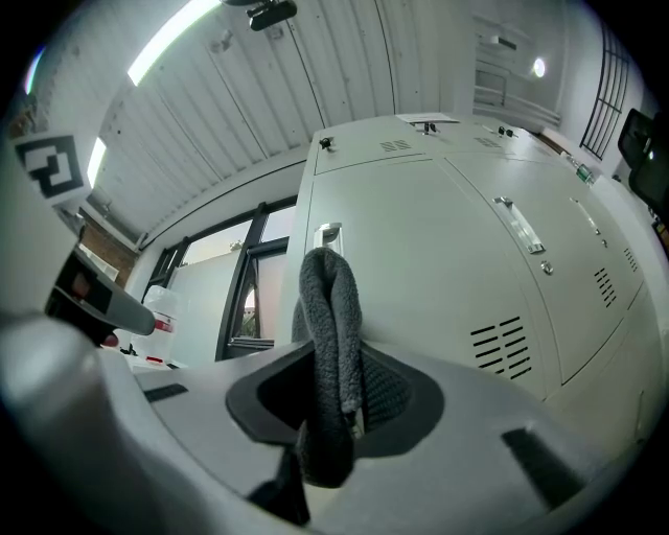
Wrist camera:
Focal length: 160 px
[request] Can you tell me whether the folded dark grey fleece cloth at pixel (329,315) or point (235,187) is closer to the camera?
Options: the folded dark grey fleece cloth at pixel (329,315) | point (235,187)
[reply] the folded dark grey fleece cloth at pixel (329,315)
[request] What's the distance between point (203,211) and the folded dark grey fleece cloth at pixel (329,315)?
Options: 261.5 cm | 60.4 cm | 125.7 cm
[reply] 261.5 cm
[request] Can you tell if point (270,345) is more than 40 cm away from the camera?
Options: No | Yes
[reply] Yes
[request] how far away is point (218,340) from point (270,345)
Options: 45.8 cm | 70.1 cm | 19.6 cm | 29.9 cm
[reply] 45.8 cm
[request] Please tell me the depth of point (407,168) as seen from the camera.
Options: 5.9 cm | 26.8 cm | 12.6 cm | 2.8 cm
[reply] 26.8 cm
